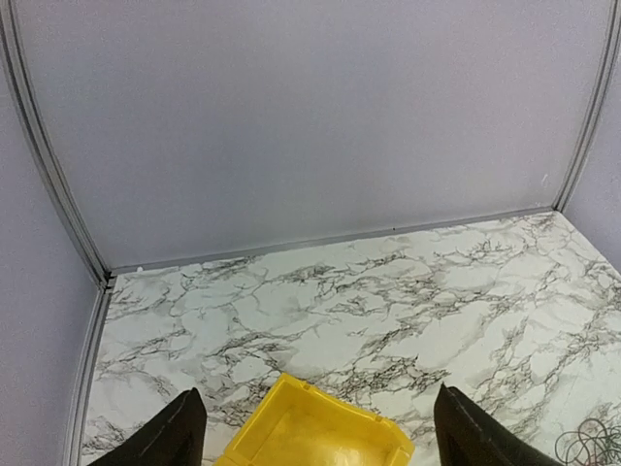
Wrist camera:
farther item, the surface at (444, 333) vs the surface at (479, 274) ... the surface at (479, 274)
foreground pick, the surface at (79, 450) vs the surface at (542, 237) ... the surface at (79, 450)
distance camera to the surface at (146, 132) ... 0.46 m
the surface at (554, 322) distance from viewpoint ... 0.47 m
